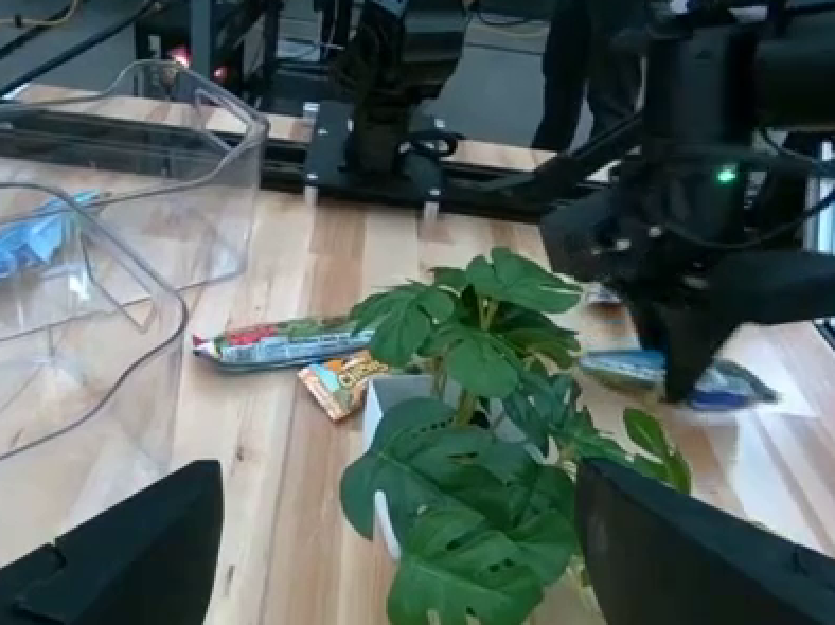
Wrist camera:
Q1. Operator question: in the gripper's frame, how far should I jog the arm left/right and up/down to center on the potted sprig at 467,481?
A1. 3.3cm right, 6.3cm down

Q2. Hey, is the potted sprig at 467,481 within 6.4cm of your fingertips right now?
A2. no

